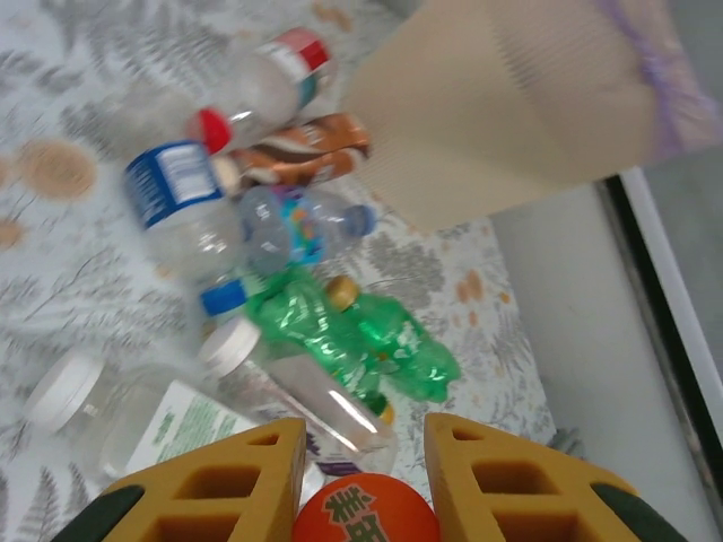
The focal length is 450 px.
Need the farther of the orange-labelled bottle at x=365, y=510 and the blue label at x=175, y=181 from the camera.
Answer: The blue label.
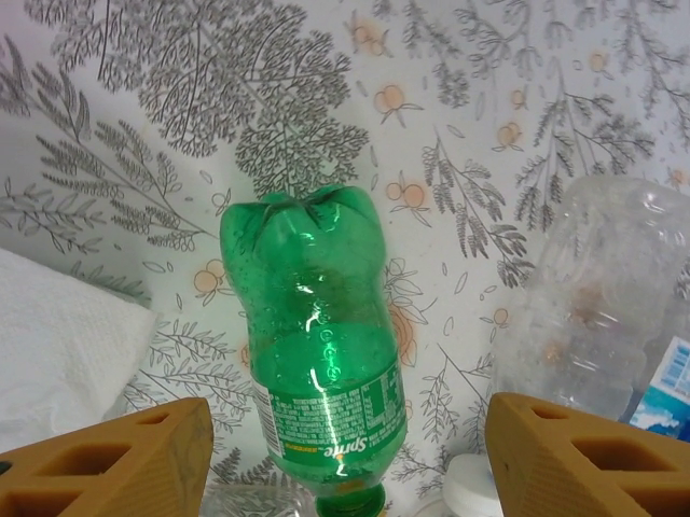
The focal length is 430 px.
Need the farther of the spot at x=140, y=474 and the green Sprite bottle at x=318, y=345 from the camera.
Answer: The green Sprite bottle at x=318, y=345.
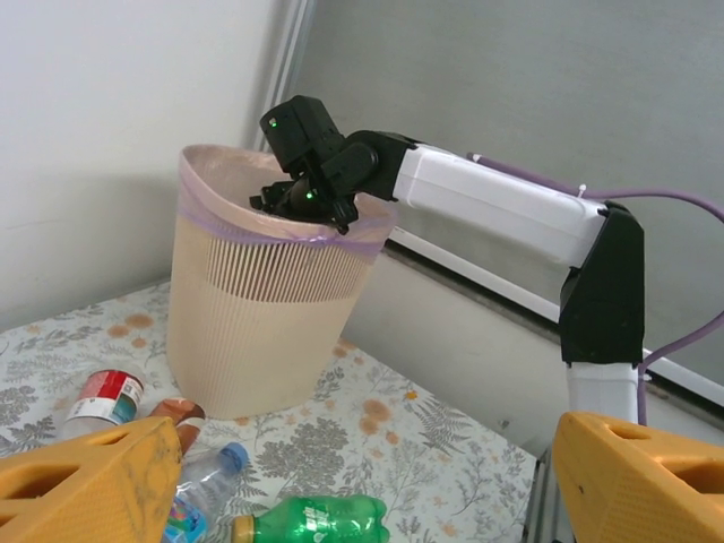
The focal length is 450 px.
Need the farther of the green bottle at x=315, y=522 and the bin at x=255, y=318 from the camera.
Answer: The bin.
